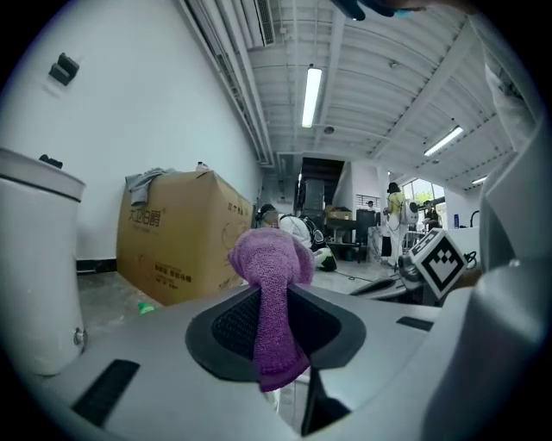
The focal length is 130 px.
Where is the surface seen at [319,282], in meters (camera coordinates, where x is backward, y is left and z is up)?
(-1.139, -0.455, -0.585)

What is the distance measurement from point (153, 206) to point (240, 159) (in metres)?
2.307

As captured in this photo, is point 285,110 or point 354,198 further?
point 354,198

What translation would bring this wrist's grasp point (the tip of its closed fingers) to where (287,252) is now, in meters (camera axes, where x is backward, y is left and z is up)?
(-0.007, -0.006, 0.024)

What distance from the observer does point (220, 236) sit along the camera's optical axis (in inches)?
22.00

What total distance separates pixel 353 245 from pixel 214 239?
2.820 meters

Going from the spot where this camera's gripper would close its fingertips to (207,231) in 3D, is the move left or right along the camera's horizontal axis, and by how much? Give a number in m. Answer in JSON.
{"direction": "left", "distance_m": 0.263}

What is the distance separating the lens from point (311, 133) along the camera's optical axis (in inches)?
105.72

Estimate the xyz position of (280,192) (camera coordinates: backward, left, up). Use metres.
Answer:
(-4.827, -0.327, 1.089)

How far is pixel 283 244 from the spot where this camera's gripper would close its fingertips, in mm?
34

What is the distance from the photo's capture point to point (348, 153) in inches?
115.52

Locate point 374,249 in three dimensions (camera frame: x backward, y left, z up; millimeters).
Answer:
(-2312, -2180, -599)

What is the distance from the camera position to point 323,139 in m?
2.852

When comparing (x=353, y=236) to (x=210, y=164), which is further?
(x=353, y=236)

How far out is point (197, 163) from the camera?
131.0cm

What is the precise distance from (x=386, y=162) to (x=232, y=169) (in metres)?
4.103

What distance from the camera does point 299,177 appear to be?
412.2 cm

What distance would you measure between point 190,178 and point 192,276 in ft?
1.356

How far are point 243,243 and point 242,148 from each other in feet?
9.642

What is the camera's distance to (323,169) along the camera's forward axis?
3.764 metres

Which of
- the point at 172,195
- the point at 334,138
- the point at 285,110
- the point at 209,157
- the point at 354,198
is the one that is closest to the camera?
the point at 172,195

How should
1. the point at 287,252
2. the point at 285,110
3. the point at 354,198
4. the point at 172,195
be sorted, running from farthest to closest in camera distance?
the point at 354,198 > the point at 285,110 > the point at 172,195 > the point at 287,252

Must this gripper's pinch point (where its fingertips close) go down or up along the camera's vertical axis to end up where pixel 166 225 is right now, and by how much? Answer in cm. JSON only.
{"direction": "up", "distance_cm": 3.6}

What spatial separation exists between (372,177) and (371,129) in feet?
5.752

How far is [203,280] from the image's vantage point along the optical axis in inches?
18.30

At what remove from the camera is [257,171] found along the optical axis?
3.750m

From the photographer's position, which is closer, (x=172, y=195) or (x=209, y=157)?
(x=172, y=195)
